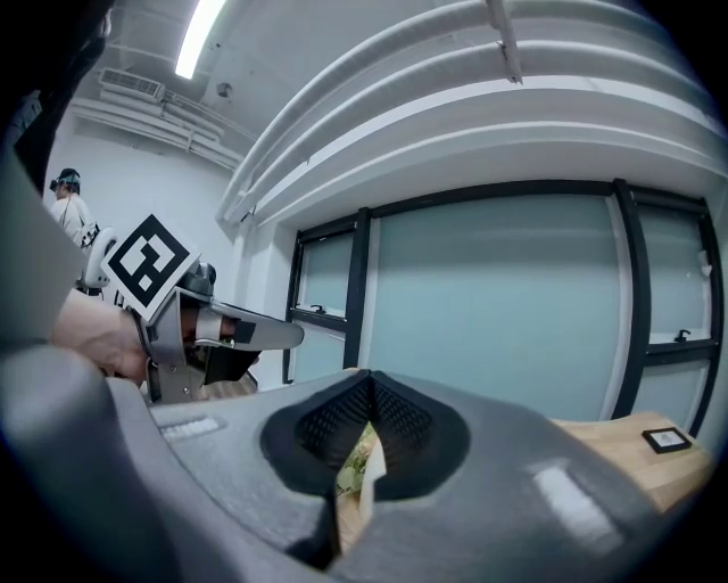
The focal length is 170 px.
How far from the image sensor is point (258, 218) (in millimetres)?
1938

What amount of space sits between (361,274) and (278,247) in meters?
1.060

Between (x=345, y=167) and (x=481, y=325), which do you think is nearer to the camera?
(x=481, y=325)

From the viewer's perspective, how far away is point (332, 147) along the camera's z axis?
0.964 m

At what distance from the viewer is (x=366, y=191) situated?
3.428ft

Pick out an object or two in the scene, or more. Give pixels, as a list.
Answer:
- flowers [360,458]

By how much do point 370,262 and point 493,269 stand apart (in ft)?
2.638

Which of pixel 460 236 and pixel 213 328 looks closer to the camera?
pixel 213 328

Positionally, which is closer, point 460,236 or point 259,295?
point 460,236

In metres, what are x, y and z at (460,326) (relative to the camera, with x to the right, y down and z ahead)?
(0.525, 0.211, 0.866)

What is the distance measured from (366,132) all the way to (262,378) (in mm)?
2327

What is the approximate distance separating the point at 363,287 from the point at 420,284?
0.405m

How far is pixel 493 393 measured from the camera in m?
0.700

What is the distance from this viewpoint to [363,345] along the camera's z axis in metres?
1.216

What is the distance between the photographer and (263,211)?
1.770 meters

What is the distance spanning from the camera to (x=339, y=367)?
1.338 m

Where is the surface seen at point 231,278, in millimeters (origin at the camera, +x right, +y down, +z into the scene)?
(-1766, -126, 1946)

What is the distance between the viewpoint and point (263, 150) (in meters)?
0.880
